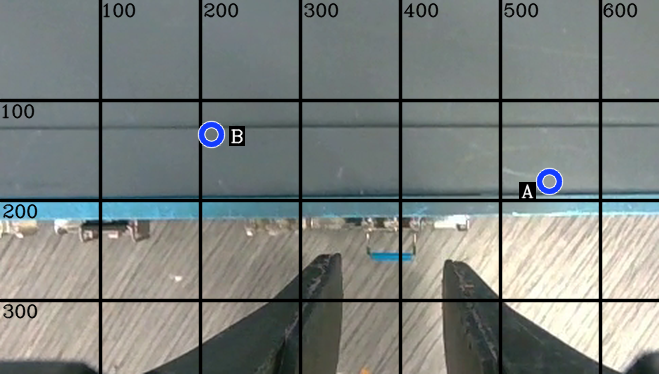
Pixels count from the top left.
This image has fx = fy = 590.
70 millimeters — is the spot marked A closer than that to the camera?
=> No.
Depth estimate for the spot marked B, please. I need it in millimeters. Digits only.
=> 135
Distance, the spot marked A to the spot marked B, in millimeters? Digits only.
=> 77
